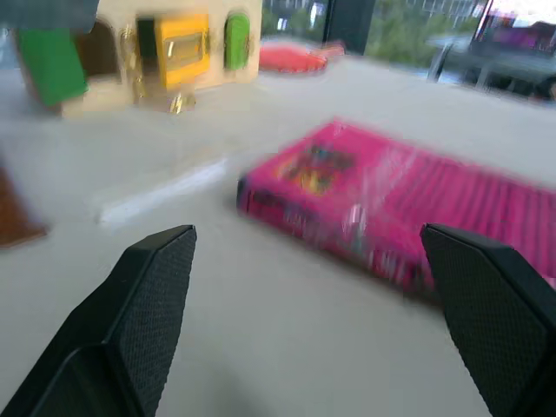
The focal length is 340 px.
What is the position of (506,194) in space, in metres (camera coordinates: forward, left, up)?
(0.246, -0.166, 0.012)

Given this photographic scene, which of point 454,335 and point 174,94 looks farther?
point 174,94

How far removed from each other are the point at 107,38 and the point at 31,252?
0.23 meters

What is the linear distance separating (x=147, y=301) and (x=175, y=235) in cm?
2.4

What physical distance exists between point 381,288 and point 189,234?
133 mm

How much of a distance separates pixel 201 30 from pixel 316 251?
12.32 inches

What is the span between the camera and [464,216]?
0.717ft

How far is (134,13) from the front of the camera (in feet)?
1.08

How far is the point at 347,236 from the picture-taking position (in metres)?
0.20

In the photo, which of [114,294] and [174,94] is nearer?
[114,294]

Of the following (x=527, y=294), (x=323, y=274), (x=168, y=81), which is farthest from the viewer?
(x=168, y=81)

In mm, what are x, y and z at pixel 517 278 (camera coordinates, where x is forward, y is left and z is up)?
(66, -47, -13)

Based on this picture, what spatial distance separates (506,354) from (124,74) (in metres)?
0.38

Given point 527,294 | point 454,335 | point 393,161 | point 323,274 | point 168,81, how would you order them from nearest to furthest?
point 527,294, point 454,335, point 323,274, point 393,161, point 168,81

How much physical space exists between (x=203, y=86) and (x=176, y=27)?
85mm

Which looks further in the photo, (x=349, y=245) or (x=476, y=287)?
(x=349, y=245)

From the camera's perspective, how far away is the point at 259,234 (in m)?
0.23

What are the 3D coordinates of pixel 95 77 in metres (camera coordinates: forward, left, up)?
(0.339, 0.183, 0.133)

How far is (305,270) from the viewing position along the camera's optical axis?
201 mm

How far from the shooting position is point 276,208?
0.22m

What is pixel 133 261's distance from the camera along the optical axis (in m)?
0.07

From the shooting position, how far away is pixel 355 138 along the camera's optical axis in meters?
0.30

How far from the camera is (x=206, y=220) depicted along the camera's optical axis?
0.23 metres
